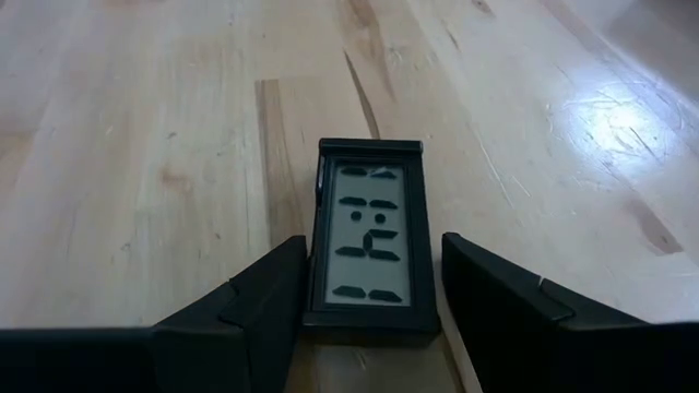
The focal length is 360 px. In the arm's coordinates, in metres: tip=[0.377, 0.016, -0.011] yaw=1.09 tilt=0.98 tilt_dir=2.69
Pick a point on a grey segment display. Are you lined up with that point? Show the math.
Grey segment display: at (370, 234)
Where the gripper would land if lowered vertically: (382, 255)
Offset right in the picture ≈ -0.003 m
Offset up in the picture ≈ 0.004 m
Picture right, in the arm's axes = (cos(yaw), sin(yaw)) = (cos(1.09), sin(1.09)) = (0.462, 0.887)
Picture up, in the arm's axes = (-sin(yaw), cos(yaw)) = (-0.887, 0.462)
Move = offset right * picture right + offset up * picture up = -0.003 * (0.462, 0.887) + 0.004 * (-0.887, 0.462) = (-0.005, -0.001) m
Goal = tip + move = (0.377, 0.016) + (-0.005, -0.001) = (0.372, 0.015) m
Length of the move = sqrt((-0.005)^2 + (-0.001)^2) = 0.005 m
Lined up (within 0.02 m)? 0.005 < 0.02, so yes
